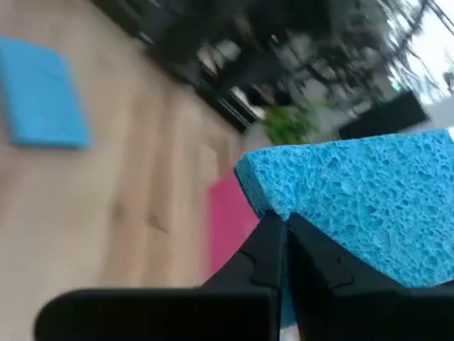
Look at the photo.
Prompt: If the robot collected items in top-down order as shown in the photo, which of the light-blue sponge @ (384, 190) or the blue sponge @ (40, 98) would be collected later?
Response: The light-blue sponge

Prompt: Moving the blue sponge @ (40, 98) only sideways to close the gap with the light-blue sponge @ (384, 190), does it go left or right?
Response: Right

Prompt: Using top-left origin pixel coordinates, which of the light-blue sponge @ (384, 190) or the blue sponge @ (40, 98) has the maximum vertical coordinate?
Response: The light-blue sponge

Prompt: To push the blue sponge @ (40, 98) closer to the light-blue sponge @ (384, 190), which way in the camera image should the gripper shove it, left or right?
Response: Right

